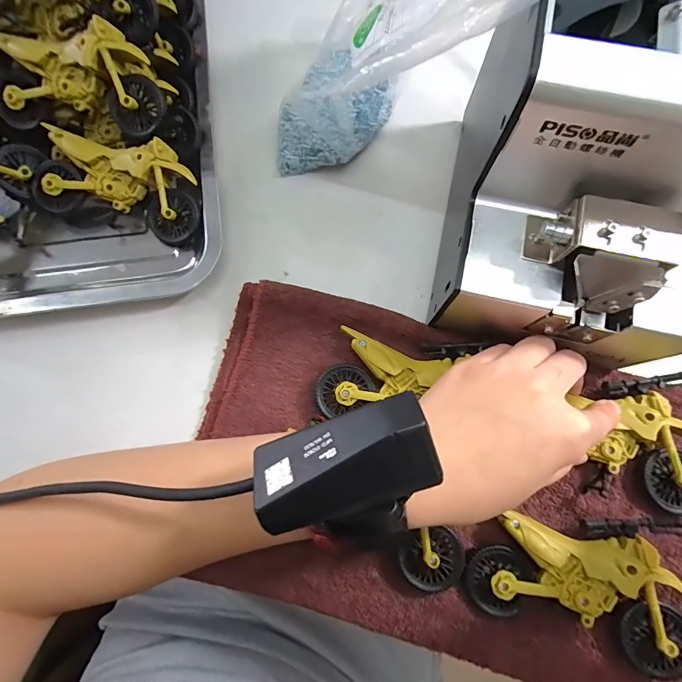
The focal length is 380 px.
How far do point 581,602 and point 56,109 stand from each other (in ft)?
1.488

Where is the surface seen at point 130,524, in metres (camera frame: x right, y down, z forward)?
(-0.094, 0.082, 0.170)

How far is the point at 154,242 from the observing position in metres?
0.278

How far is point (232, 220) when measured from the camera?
0.279 meters

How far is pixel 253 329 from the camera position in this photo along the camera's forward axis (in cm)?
25.5

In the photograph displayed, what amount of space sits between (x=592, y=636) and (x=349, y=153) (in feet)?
1.130

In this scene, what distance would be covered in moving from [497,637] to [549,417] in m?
0.140

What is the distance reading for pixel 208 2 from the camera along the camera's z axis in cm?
31.6

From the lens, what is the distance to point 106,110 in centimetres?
27.0

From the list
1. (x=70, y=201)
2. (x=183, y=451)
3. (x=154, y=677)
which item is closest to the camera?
(x=183, y=451)

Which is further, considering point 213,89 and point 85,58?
point 213,89

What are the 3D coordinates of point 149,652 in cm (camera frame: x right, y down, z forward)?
(-16.4, 26.7, 32.7)

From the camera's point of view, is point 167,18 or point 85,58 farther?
point 167,18

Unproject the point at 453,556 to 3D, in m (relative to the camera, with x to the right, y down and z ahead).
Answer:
(0.065, 0.125, 0.221)

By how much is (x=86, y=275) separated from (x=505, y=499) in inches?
11.71

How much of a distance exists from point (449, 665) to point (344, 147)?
3.847ft

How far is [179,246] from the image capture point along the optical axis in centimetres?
27.8

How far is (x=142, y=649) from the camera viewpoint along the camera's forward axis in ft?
1.083

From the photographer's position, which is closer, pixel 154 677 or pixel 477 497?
pixel 477 497

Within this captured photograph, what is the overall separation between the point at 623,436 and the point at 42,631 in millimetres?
330

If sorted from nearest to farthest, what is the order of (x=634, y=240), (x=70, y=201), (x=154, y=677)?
(x=634, y=240), (x=70, y=201), (x=154, y=677)

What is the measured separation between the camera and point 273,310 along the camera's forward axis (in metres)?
0.256

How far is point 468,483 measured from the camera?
173mm
